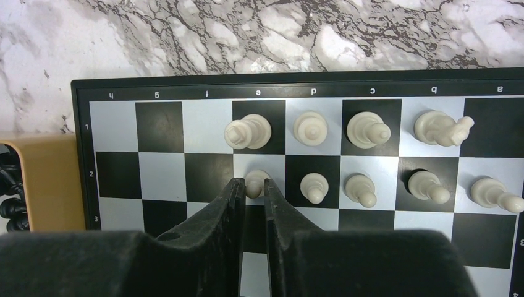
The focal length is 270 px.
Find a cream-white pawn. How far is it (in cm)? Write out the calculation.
Position in the image: (490, 195)
Edges: (496, 206), (500, 181)
Span in pixels = sqrt((500 - 496)^2 + (206 - 181)^2) = 25 px
Actual span ≈ 1.4 cm
Distance from the camera = focal length * actual span / span in pixels = 270 * 1.4 / 25 = 15.1 cm
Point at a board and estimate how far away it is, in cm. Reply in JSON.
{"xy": [159, 160], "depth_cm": 17.1}
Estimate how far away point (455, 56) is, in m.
0.15
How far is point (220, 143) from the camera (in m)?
0.16
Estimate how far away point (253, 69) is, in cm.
17.1
